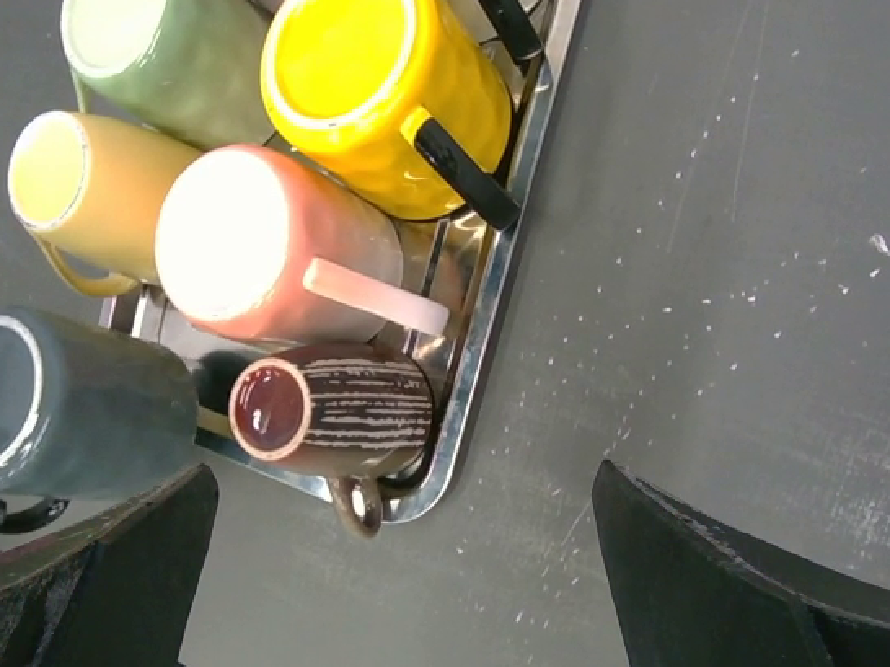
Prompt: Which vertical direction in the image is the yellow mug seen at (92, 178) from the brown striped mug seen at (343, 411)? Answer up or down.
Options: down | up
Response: up

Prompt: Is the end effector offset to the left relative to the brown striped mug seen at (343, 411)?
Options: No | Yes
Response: No

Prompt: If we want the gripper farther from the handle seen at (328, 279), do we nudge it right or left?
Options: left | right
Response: right

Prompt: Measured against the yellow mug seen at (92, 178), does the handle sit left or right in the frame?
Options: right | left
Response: right

